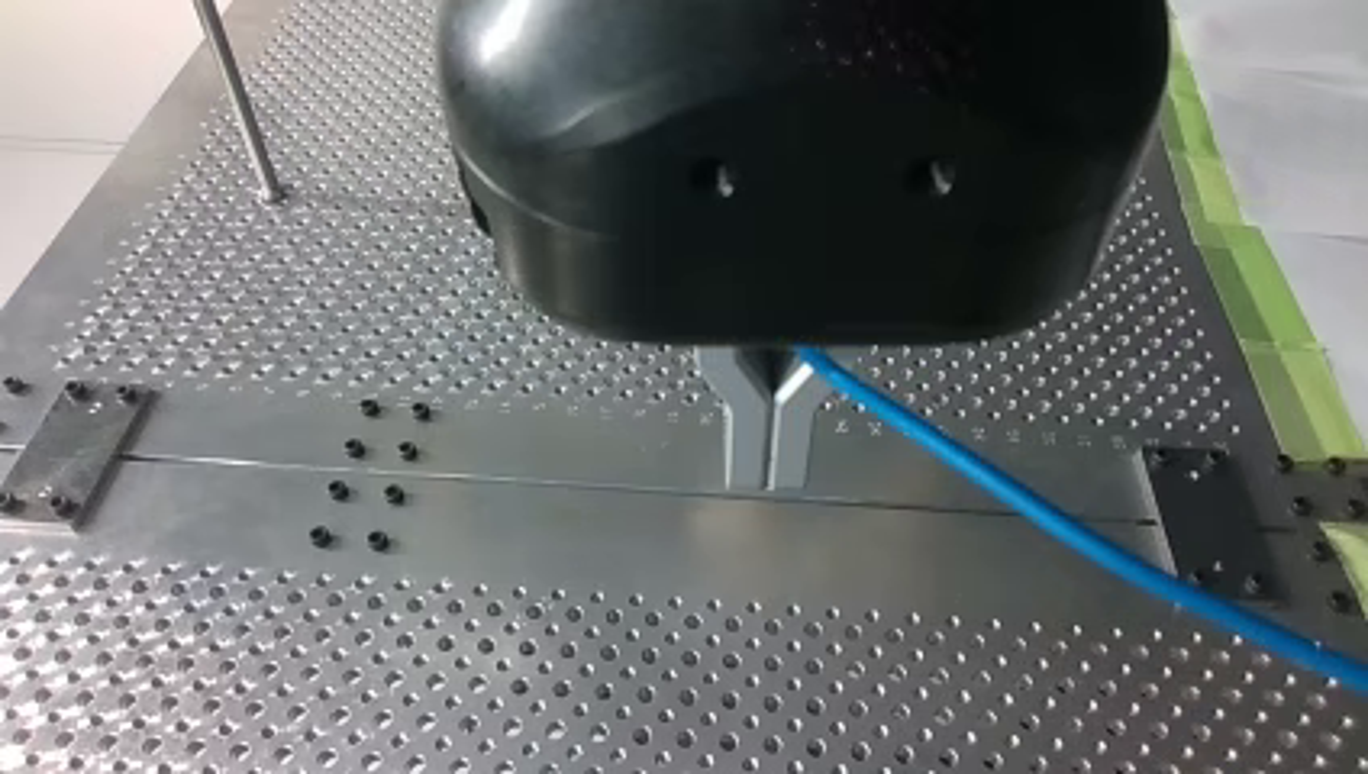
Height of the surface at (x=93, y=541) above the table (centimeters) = 0.0
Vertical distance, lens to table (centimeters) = 43.9
